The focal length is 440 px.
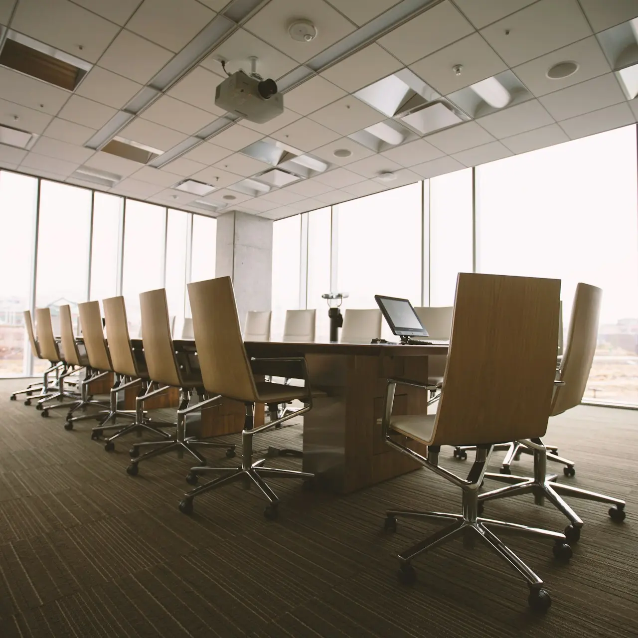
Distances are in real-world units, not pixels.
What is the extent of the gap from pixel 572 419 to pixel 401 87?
4.27 metres

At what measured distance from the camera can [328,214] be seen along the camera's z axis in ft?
30.0

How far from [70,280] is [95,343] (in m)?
5.18

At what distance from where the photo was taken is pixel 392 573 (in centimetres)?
163

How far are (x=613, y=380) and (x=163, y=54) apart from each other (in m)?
6.54

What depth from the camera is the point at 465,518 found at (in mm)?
1693

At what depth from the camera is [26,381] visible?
7770 millimetres

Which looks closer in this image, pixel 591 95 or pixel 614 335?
pixel 591 95

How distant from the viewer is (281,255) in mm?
9938

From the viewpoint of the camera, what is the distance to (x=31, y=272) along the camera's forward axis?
25.6ft

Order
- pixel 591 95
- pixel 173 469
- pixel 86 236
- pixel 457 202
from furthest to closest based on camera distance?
pixel 86 236 > pixel 457 202 > pixel 591 95 > pixel 173 469

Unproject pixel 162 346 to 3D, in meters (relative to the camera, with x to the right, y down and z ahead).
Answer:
(-0.99, 0.17, 2.77)

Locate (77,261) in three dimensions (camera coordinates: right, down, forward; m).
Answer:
(-4.56, -1.08, 8.28)

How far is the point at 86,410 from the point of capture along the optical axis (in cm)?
484

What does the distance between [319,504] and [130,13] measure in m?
4.15

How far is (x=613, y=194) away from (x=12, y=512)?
23.1ft

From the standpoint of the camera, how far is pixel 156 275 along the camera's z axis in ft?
30.7

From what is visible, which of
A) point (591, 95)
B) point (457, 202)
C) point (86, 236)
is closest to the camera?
point (591, 95)

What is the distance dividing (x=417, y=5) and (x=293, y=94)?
168cm

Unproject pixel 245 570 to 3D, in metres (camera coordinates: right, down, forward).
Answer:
(-0.27, 0.94, 1.64)

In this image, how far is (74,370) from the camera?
516cm

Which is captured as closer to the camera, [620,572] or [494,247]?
[620,572]

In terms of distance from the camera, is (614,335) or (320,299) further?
(320,299)
